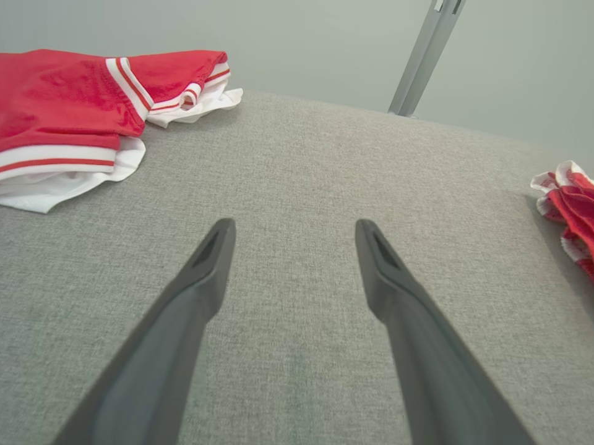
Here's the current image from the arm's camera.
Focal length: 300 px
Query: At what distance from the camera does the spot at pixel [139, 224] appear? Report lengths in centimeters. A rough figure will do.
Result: 18 centimeters
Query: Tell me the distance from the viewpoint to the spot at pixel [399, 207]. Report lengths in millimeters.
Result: 231 millimeters
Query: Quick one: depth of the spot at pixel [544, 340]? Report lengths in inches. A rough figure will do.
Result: 7 inches
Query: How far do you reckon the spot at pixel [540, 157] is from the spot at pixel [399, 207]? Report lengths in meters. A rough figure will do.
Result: 0.27 meters
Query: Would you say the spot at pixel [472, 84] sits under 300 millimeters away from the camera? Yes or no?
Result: no
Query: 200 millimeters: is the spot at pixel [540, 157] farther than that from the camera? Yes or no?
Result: yes
